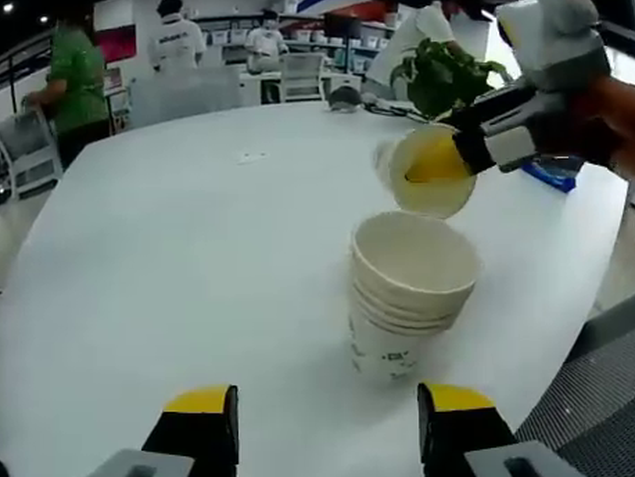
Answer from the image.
What's the distance from my viewpoint to the large white table seen at (180, 251)?
[A] 158 mm [B] 77 mm [C] 326 mm
[C] 326 mm

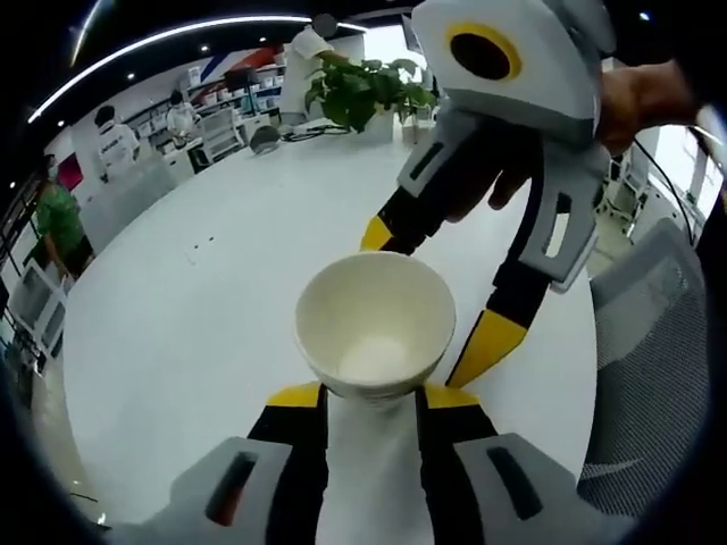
What's the distance from my viewpoint to the potted plant seen at (365, 91)?
[A] 1038 mm [B] 501 mm [C] 242 mm [D] 117 mm
[B] 501 mm

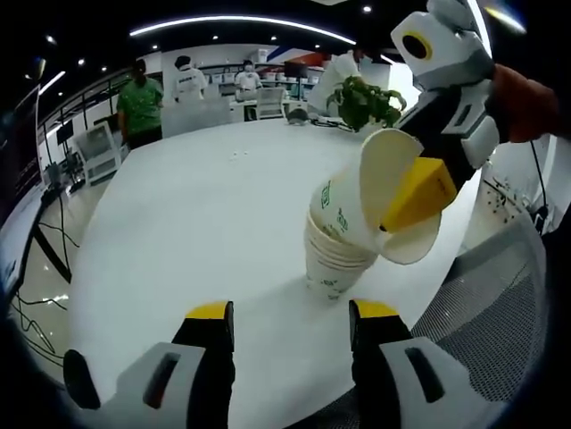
What's the distance from my viewpoint to the round white table seen at (196, 233)?
[A] 135 mm [B] 287 mm [C] 63 mm [D] 613 mm
[B] 287 mm

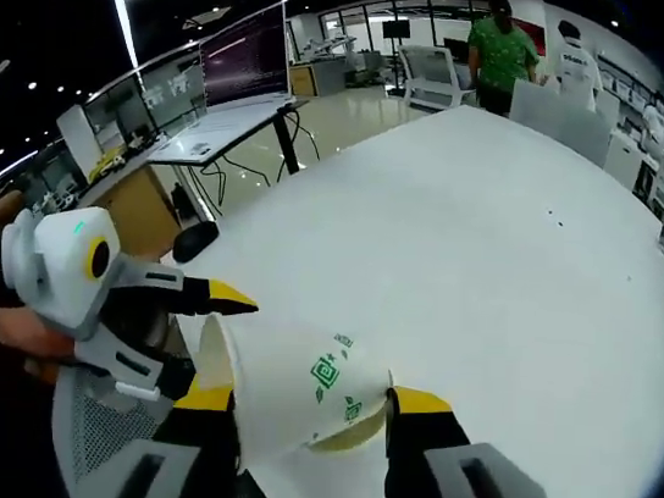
What's the distance from my viewpoint to the monitor seen at (247, 60)?
[A] 859 mm [B] 444 mm [C] 1663 mm
[B] 444 mm

